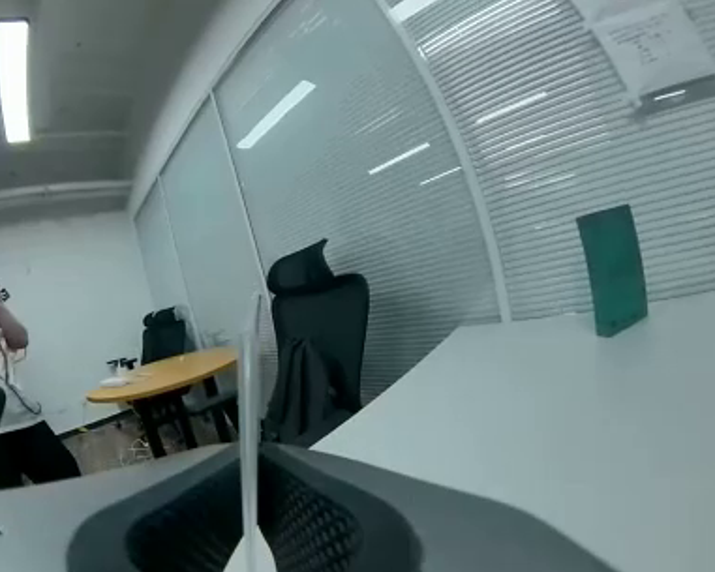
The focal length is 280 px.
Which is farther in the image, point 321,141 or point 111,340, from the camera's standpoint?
point 111,340

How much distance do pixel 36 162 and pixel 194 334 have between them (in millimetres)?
2940

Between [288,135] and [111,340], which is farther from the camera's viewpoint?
[111,340]

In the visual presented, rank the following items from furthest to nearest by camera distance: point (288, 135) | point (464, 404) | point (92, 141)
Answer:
1. point (92, 141)
2. point (288, 135)
3. point (464, 404)

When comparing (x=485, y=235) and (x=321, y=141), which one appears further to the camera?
(x=321, y=141)

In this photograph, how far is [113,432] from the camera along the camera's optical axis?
2025 mm

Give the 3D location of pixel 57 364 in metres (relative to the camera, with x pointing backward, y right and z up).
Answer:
(-1.904, -3.272, -0.873)

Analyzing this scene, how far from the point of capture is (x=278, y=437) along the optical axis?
2.933ft

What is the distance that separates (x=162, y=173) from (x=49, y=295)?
202.8 cm

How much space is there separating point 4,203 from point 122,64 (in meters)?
1.989

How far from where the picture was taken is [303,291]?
112.2cm

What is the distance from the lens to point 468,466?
13.03 inches

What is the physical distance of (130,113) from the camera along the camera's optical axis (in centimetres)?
233.1

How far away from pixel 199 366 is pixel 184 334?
135.8cm

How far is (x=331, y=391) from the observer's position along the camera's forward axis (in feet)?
2.810

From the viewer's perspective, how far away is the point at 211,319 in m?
2.013

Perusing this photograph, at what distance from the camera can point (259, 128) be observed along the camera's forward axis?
4.478ft

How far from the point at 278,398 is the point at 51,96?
3691 millimetres

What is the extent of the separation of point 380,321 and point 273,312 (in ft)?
1.571

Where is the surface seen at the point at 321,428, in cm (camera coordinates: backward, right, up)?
(-66.7, -7.4, -36.0)

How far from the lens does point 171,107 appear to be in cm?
178.6

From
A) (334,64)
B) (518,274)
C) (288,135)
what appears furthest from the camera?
(288,135)

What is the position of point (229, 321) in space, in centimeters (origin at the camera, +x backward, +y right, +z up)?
(-185.2, -89.5, -25.2)
